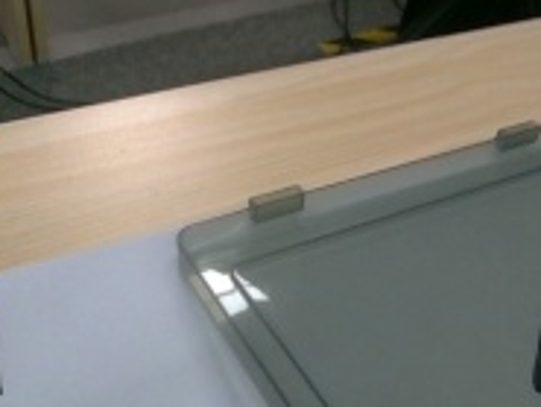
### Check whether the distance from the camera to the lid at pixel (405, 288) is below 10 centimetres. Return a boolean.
False

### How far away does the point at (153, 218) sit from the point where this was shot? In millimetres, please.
255 millimetres

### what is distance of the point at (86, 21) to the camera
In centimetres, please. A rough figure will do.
158 centimetres

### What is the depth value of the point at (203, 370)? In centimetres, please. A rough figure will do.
18 centimetres

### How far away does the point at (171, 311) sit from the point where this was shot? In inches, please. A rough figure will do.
8 inches

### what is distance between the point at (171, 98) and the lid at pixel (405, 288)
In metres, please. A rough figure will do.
0.16 metres

